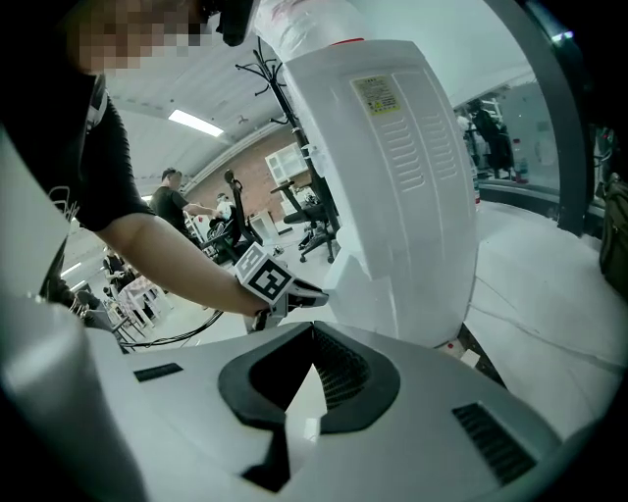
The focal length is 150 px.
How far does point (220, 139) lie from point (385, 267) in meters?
3.961

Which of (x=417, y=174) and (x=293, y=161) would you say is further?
(x=293, y=161)

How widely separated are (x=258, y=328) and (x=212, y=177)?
467.0 centimetres

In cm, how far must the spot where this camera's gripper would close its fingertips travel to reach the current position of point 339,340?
3.5

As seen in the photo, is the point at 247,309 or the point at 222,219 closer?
the point at 247,309

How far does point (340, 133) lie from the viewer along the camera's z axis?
0.633 ft

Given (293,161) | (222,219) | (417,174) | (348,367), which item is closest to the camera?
(348,367)

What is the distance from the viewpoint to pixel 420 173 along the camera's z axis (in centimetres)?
20.4

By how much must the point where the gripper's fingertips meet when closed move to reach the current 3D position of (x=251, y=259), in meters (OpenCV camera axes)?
(-0.098, -0.037, 0.126)

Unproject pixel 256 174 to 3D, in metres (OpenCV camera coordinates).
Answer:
(-1.477, -1.892, 3.340)

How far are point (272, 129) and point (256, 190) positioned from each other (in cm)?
153.3

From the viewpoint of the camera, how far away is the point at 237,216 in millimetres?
1356

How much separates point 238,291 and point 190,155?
165.55 inches

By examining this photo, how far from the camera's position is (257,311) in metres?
0.257

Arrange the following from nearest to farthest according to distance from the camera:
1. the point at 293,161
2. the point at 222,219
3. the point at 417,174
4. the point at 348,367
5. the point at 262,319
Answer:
1. the point at 348,367
2. the point at 417,174
3. the point at 262,319
4. the point at 222,219
5. the point at 293,161

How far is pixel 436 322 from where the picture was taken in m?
0.333

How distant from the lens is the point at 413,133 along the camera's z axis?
181 mm

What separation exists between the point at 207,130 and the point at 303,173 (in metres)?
2.158

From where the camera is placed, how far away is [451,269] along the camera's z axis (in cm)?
26.6

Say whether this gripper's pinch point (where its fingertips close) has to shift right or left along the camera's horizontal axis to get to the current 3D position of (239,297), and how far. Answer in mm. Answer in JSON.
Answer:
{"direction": "left", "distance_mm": 124}

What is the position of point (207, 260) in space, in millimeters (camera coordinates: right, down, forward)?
(-182, 18, 218)

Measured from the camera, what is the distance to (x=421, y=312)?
31.5cm

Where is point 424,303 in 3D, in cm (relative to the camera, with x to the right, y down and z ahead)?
(26.5, 13.1, 30.4)

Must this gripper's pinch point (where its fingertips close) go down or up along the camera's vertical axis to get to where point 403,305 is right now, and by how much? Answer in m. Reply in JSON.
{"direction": "down", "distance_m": 0.078}

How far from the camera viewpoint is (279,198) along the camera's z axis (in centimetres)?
355.1

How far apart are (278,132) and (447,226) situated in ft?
13.170

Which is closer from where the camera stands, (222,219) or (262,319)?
(262,319)
